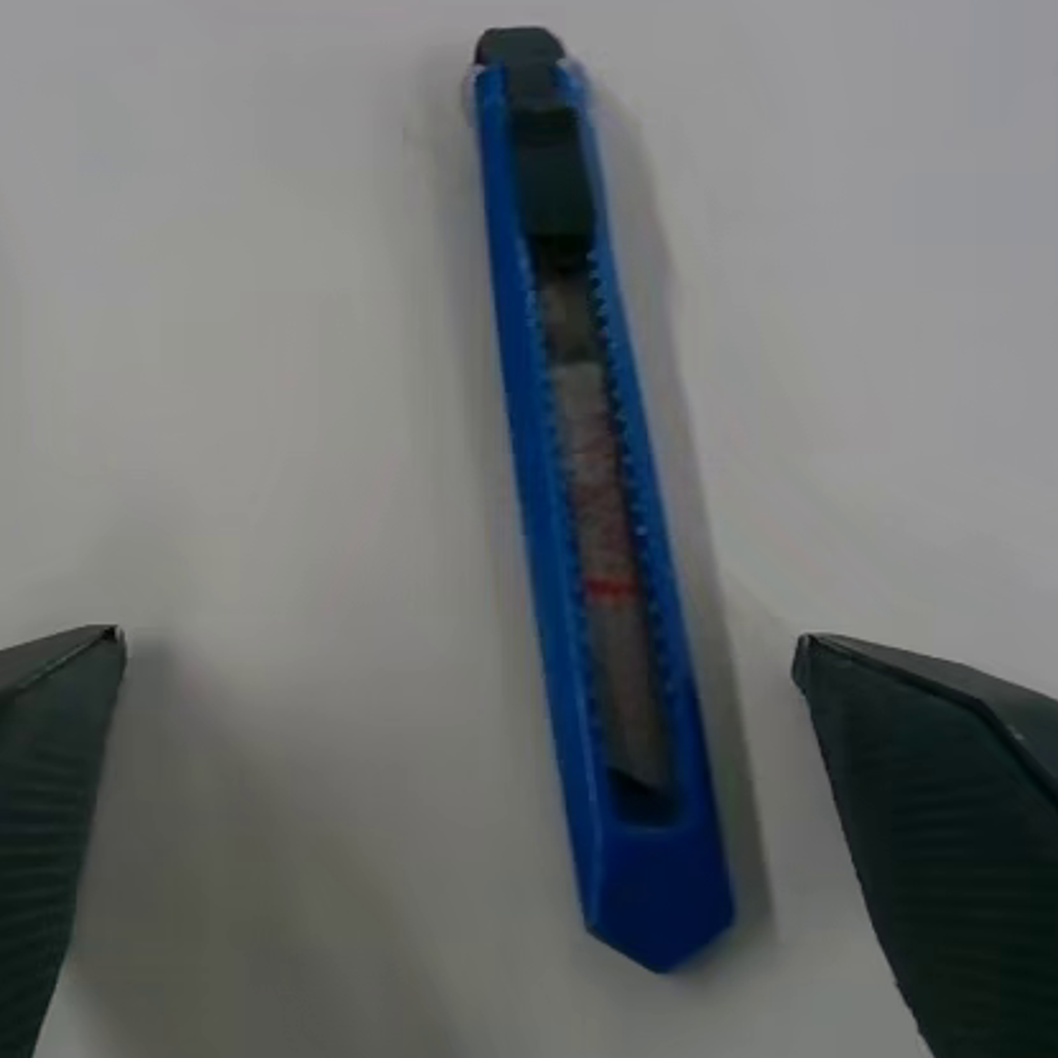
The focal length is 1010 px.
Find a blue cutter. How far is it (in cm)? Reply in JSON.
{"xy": [620, 684], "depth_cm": 10.1}
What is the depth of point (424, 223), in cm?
12.1
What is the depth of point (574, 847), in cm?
9.8
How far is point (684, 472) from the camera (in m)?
0.113
